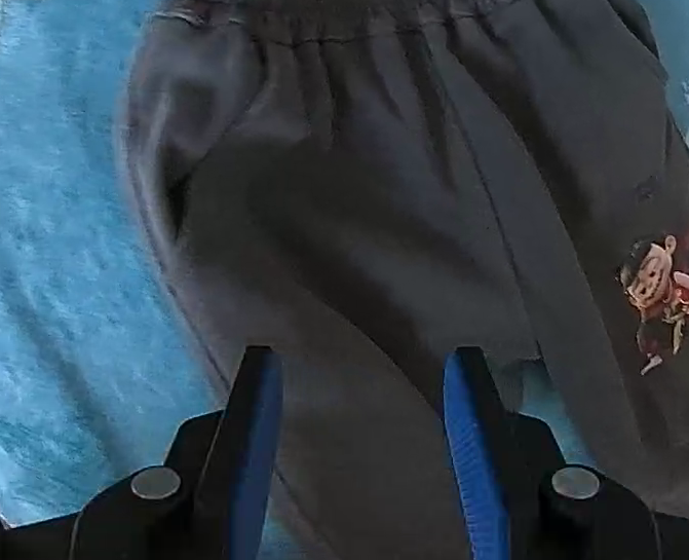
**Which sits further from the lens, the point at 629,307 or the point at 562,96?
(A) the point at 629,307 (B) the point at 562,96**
A

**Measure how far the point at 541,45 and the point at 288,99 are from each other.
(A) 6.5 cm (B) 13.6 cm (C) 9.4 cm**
B

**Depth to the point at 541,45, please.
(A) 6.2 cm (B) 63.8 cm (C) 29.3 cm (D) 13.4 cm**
C

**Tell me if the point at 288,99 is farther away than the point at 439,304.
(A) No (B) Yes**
A

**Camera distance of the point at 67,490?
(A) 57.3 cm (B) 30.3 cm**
B

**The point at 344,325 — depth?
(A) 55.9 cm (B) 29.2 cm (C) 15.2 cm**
B

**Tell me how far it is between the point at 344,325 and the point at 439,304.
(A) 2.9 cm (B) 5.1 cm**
B

